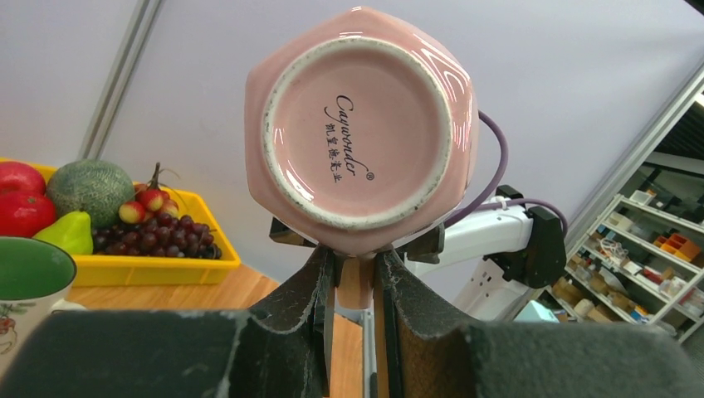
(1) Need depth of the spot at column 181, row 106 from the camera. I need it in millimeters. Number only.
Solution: 770
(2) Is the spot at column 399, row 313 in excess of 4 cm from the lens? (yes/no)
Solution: yes
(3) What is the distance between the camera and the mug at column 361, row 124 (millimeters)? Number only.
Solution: 89
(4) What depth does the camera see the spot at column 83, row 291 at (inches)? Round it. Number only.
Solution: 20
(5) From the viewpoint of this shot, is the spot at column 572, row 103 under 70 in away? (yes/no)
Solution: yes
